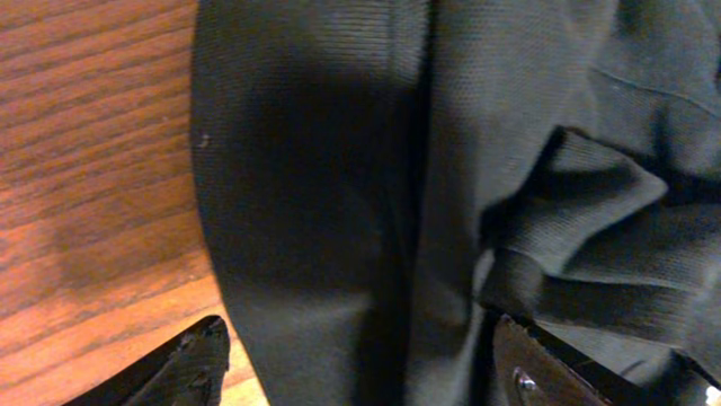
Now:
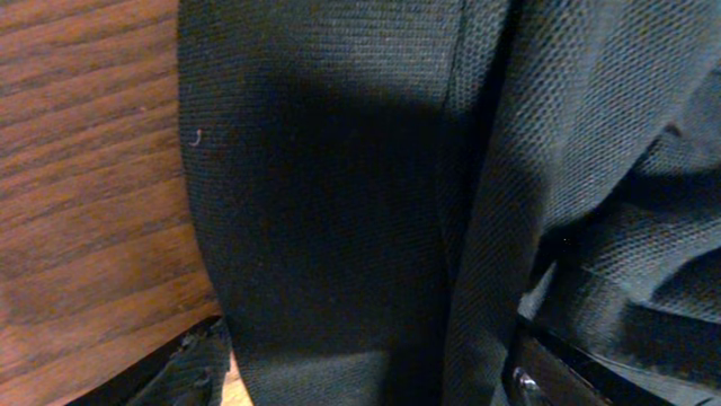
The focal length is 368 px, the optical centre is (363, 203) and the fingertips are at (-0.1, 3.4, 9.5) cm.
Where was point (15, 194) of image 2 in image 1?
[67, 184]
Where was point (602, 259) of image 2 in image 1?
[521, 240]
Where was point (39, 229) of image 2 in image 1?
[85, 212]
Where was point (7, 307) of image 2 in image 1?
[59, 273]
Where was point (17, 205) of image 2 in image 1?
[69, 193]
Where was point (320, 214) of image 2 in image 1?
[301, 200]
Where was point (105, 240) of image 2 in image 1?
[134, 221]
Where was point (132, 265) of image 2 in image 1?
[155, 242]
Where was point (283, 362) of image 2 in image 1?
[273, 321]
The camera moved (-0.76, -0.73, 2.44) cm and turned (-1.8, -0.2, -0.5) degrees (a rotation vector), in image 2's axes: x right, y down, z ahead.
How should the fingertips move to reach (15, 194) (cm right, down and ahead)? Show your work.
Match in image 1: (67, 184)
Lens distortion: small
With the camera's turn undone = (67, 184) rotated by (1.8, 0.2, 0.5) degrees = (69, 170)
Shift in x = 69 - 15 = 54 px
Pixels from centre = 69 - 363 = -294 px
Depth = (focal length * move right - pixels from centre * move ahead) / shift = (368 * (-0.76) - (-294) * 2.44) / 54 = (-279.68 - (-717.36)) / 54 = 437.68 / 54 = 8.1 cm
Right of the camera = (x - centre x) * depth / focal length = (15 - 363) * 8.1 / 368 = -7.7 cm
Down from the camera = (y - centre y) * depth / focal length = (194 - 203) * 8.1 / 368 = -0.2 cm
Offset = (right, down, depth) - fingertips = (-7.7, -0.2, 8.1) - (-0.1, 3.4, 9.5) = (-7.6, -3.6, -1.4) cm
Between the fingers? no
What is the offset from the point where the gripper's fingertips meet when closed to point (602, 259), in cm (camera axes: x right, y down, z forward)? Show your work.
Match in image 1: (521, 240)
Lens distortion: small
With the camera's turn undone = (521, 240) rotated by (1.8, 0.2, 0.5) degrees = (522, 230)
Shift in x = 522 - 602 = -80 px
Pixels from centre = 522 - 363 = 159 px
Depth = (focal length * move right - pixels from centre * move ahead) / shift = (368 * (-0.76) - 159 * 2.44) / (-80) = (-279.68 - 387.96) / (-80) = -667.64 / (-80) = 8.3 cm
Right of the camera = (x - centre x) * depth / focal length = (602 - 363) * 8.3 / 368 = 5.4 cm
Down from the camera = (y - centre y) * depth / focal length = (259 - 203) * 8.3 / 368 = 1.3 cm
Offset = (right, down, depth) - fingertips = (5.4, 1.3, 8.3) - (-0.1, 3.4, 9.5) = (5.5, -2.1, -1.2) cm
Between the fingers? no
